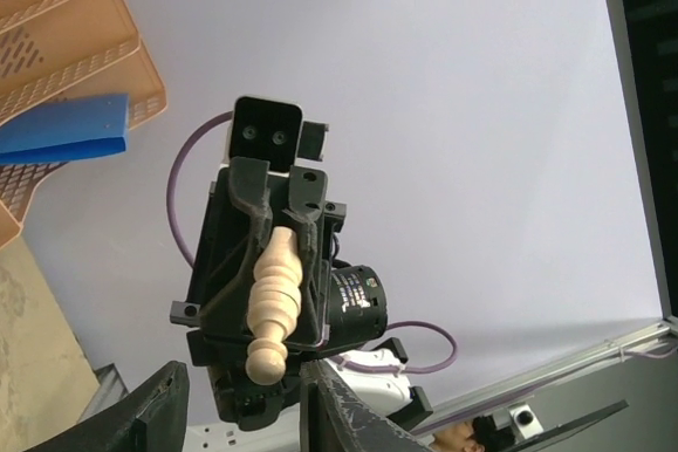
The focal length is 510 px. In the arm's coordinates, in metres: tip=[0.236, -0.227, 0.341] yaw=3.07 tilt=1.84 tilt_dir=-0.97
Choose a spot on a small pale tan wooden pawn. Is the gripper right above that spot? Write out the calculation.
Small pale tan wooden pawn: at (274, 295)
Where the gripper would land: (250, 370)
Offset right in the picture ≈ -0.016 m (measured in the arm's xy plane; from this camera angle, the point appears right of the landing spot)
Offset up in the picture ≈ 0.011 m
Picture right, in the arm's axes = (cos(yaw), sin(yaw)) = (cos(3.07), sin(3.07)) = (-0.997, 0.072)
Picture up, in the arm's axes = (-sin(yaw), cos(yaw)) = (-0.072, -0.997)
Move = offset right · picture right + offset up · picture up = -0.016 · (-0.997, 0.072) + 0.011 · (-0.072, -0.997) = (0.015, -0.012) m
Goal = tip + move = (0.236, -0.227) + (0.015, -0.012) = (0.251, -0.239) m
Distance to move = √(0.015² + (-0.012)²) = 0.019 m
Lined up (within 0.02 m)? 0.019 < 0.02, so yes
